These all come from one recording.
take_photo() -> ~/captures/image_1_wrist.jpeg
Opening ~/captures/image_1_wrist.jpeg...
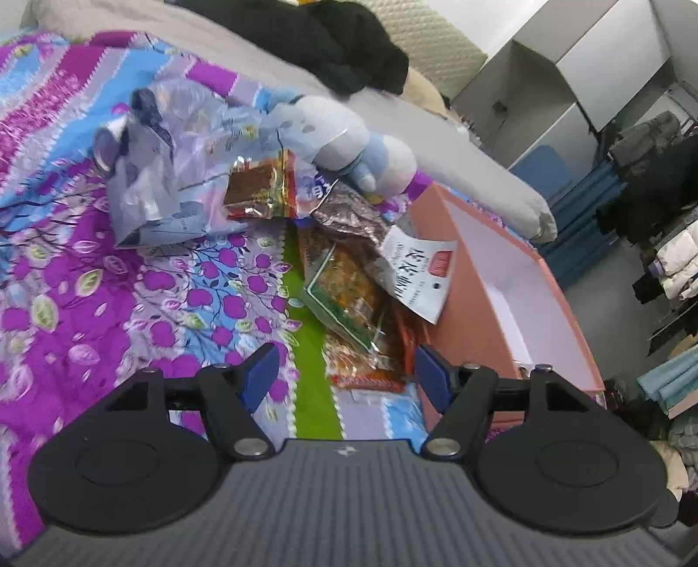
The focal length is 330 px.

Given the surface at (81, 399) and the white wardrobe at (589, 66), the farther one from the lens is the white wardrobe at (589, 66).
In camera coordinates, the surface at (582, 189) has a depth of 210 cm.
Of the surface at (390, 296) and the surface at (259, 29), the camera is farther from the surface at (259, 29).
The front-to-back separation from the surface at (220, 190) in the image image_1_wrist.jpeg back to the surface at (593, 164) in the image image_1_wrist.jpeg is 162 cm.
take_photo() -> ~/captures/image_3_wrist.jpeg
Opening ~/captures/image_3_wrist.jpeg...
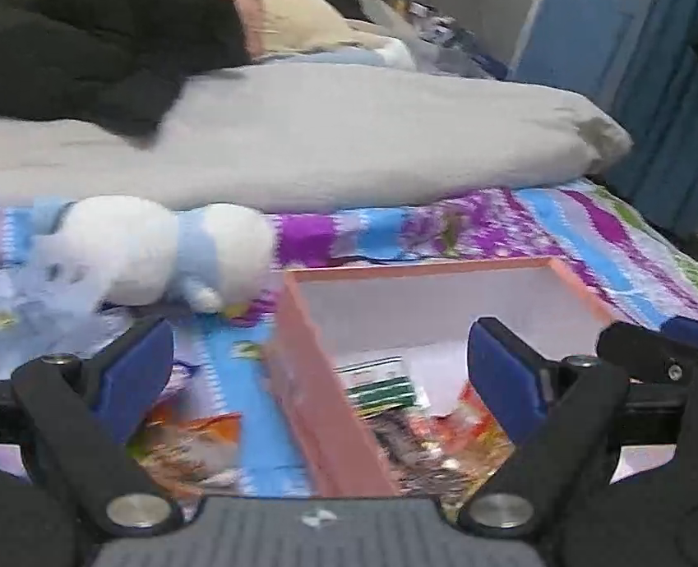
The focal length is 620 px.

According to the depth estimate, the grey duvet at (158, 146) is 82 cm from the camera.
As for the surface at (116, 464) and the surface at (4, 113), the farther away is the surface at (4, 113).
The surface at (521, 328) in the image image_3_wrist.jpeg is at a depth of 76 cm.
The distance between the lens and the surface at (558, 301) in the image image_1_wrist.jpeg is 54 cm.
